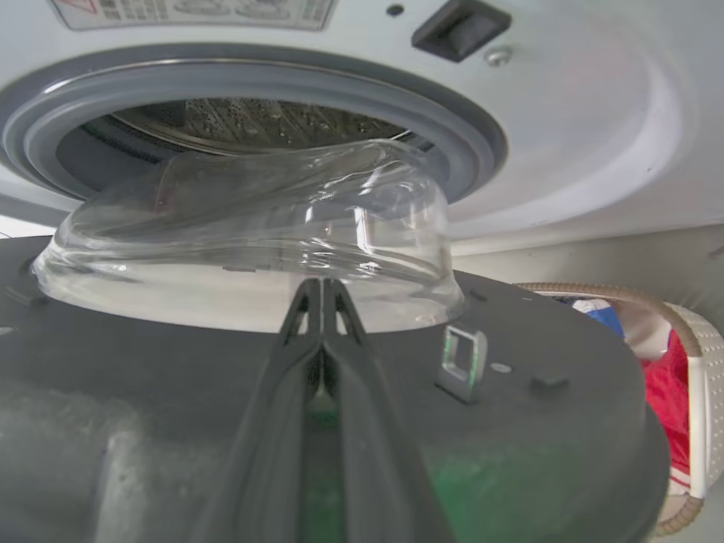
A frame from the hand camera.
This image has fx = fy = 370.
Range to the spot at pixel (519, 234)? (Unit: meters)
That's 0.463 m.

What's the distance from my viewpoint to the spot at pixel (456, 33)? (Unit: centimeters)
Depth: 13.0 cm.

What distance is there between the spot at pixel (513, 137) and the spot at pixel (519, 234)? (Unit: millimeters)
Around 268 mm.

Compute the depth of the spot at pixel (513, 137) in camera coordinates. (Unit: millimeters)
It's roughly 217 mm from the lens.

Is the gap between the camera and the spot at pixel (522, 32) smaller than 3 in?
no

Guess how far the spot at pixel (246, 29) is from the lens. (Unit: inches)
About 4.7 in.

